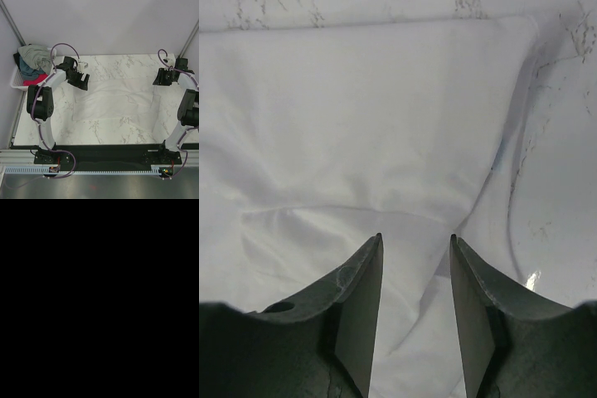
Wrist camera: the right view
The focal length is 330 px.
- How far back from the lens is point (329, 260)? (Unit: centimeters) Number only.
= 27.3
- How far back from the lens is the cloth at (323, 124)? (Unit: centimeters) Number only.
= 24.8
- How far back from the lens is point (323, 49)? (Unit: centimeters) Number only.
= 23.4
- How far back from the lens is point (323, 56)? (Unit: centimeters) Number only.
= 23.5
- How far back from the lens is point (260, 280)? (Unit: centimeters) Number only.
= 31.5
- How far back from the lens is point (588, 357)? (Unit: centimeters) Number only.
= 3.3
